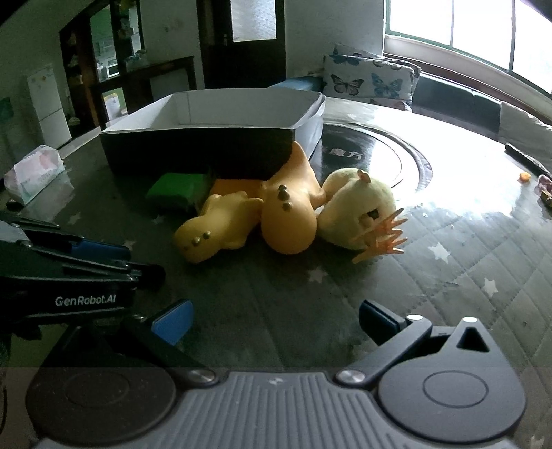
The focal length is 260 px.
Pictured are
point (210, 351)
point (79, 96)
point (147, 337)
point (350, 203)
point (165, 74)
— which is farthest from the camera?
point (79, 96)

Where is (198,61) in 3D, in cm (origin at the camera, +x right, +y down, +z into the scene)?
(-77.0, -174.3, 198.4)

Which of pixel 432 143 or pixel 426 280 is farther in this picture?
pixel 432 143

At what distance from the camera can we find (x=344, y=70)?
136.2cm

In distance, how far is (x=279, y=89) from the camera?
35.2 centimetres

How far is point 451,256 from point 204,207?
8.50 inches

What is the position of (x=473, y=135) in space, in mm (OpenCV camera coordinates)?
(492, -262, 462)

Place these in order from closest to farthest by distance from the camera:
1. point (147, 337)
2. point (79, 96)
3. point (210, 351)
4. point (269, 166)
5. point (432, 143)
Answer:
point (147, 337)
point (210, 351)
point (269, 166)
point (432, 143)
point (79, 96)

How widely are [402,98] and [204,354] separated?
1.729 m

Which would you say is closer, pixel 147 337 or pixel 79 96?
pixel 147 337

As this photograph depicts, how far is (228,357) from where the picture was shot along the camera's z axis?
0.143 meters

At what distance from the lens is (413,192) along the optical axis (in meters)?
0.268

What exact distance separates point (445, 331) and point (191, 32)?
2797 mm

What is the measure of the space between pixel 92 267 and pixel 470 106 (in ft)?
6.899

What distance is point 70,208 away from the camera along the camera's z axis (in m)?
0.272

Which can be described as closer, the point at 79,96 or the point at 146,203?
the point at 146,203

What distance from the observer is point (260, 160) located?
238mm

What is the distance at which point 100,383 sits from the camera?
44 millimetres

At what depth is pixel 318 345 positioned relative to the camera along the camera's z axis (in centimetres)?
14.8

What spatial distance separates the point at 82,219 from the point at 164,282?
17.8 centimetres

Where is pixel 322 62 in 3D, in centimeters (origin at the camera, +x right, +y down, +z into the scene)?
(35.3, -138.6, 163.6)

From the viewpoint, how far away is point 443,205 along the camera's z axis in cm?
24.8

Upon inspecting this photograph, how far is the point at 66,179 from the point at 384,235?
0.509 m
